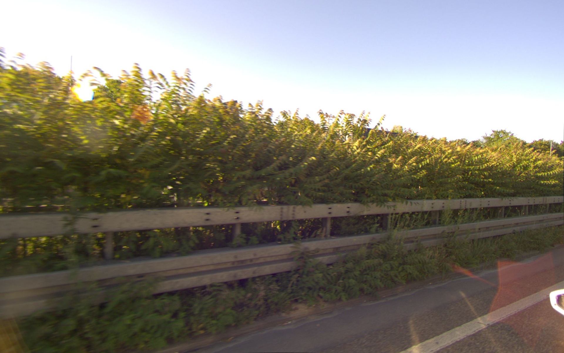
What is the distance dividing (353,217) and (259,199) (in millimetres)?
1400

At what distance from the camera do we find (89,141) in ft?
8.89

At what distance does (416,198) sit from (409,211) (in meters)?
0.39

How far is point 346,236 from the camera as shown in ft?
13.6

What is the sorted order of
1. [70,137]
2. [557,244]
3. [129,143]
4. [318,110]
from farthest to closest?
[557,244]
[318,110]
[129,143]
[70,137]

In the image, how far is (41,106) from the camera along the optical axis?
102 inches

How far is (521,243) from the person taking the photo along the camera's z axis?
6.17 meters

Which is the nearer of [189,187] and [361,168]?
[189,187]

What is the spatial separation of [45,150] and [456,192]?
6.31m

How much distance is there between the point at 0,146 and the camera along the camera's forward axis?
239 centimetres

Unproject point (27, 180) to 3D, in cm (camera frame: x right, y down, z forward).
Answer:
(-212, 2, 239)

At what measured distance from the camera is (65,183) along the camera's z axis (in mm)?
2511

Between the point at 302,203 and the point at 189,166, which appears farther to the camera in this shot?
the point at 302,203

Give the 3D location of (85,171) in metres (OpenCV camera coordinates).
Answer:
(-2.03, -0.07, 2.96)

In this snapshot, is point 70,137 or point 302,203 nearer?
point 70,137

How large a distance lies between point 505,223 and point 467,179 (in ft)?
4.15

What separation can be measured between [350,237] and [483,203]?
4074 millimetres

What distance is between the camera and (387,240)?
4.10 meters

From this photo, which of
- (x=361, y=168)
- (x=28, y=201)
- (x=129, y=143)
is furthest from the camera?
(x=361, y=168)

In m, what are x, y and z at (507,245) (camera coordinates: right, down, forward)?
(4.44, 1.27, 5.75)

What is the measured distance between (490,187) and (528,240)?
1357 mm

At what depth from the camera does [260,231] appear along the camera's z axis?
393cm

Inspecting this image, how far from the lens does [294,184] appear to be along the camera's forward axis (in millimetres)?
3671
